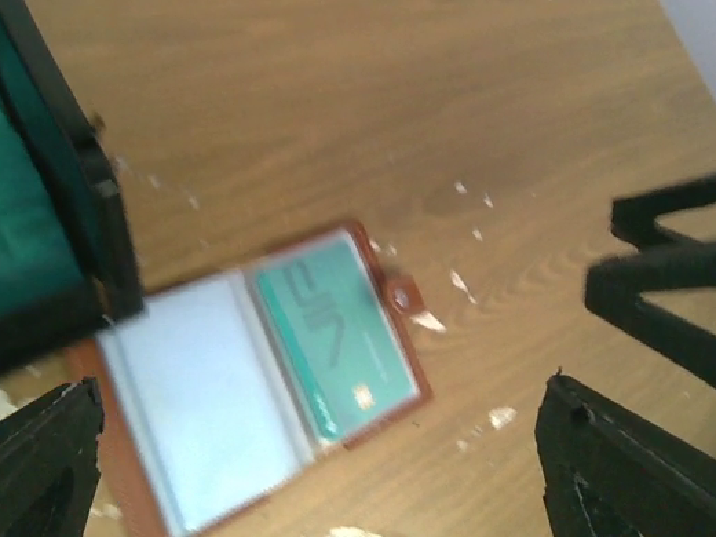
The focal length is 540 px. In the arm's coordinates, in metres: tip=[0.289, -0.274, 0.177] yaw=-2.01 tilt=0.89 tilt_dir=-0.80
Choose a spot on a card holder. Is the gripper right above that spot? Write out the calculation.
Card holder: at (270, 362)
Where the gripper would land: (174, 424)
Error right in the image: about 0.043 m
Error up in the image: about 0.027 m
Image right, in the arm's axes = (cos(yaw), sin(yaw)) = (cos(-2.01), sin(-2.01)) = (-0.425, -0.905)
Image up, in the arm's axes = (-sin(yaw), cos(yaw)) = (0.905, -0.425)
Move = error right * image right + error up * image up = 0.043 * (-0.425, -0.905) + 0.027 * (0.905, -0.425) = (0.006, -0.050) m
Target = tip + move = (0.289, -0.274) + (0.006, -0.050) = (0.295, -0.324) m
Distance to move = sqrt(0.006^2 + (-0.050)^2) = 0.050 m
Lined up (within 0.02 m)? 0.050 >= 0.02, so no
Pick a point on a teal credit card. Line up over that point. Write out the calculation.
Teal credit card: at (340, 351)
Where the gripper would land: (174, 424)
Error right in the image: about 0.079 m
Error up in the image: about 0.034 m
Image right, in the arm's axes = (cos(yaw), sin(yaw)) = (cos(-2.01), sin(-2.01)) = (-0.425, -0.905)
Image up, in the arm's axes = (-sin(yaw), cos(yaw)) = (0.905, -0.425)
Move = error right * image right + error up * image up = 0.079 * (-0.425, -0.905) + 0.034 * (0.905, -0.425) = (-0.003, -0.086) m
Target = tip + move = (0.289, -0.274) + (-0.003, -0.086) = (0.286, -0.360) m
Distance to move = sqrt((-0.003)^2 + (-0.086)^2) = 0.086 m
Already lined up (within 0.02 m)? 0.086 >= 0.02, so no
